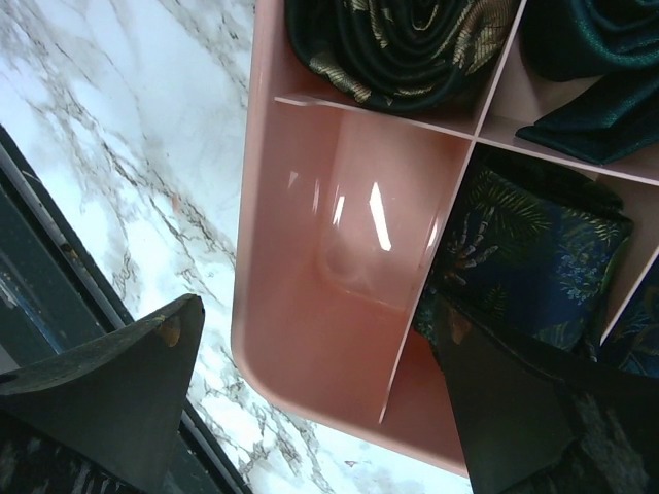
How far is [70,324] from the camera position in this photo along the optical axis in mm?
321

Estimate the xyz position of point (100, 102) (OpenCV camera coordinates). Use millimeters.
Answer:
(-132, -84, 228)

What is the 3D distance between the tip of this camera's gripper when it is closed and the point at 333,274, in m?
0.081

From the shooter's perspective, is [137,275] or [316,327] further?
[137,275]

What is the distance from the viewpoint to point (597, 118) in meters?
0.110

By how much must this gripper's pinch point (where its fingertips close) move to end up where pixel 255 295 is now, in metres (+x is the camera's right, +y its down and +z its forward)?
(-0.023, -0.002, 0.005)

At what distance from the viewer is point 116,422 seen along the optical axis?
90 mm

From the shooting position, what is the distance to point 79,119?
9.35 inches

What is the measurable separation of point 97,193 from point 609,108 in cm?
27.1

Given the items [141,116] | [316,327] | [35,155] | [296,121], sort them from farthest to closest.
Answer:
[35,155] > [141,116] > [316,327] > [296,121]

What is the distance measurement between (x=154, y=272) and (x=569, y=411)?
26.0 centimetres

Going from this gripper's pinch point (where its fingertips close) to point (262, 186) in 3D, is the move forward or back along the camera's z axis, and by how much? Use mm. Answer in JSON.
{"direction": "back", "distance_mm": 20}

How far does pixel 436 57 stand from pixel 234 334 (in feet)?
0.396

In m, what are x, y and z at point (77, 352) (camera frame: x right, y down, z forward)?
(-0.058, 0.024, 0.091)

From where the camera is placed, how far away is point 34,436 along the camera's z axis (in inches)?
2.58

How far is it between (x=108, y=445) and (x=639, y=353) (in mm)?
146

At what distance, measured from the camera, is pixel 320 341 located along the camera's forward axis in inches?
7.57

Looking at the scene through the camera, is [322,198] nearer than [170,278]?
Yes

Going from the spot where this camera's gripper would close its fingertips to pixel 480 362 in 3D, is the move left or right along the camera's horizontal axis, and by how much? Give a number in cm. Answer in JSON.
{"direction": "right", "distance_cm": 4.5}

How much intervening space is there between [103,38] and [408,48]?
17.4cm

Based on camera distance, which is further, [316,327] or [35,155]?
[35,155]

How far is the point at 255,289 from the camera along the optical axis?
15.3cm

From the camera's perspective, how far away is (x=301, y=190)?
16.9 cm

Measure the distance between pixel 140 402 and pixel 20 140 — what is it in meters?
0.245

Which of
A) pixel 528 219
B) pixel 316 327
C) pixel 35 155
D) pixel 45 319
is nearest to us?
pixel 528 219

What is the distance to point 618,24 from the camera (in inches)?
3.65

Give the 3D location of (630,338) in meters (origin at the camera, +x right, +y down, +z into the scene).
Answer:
(0.092, 0.027, 0.123)
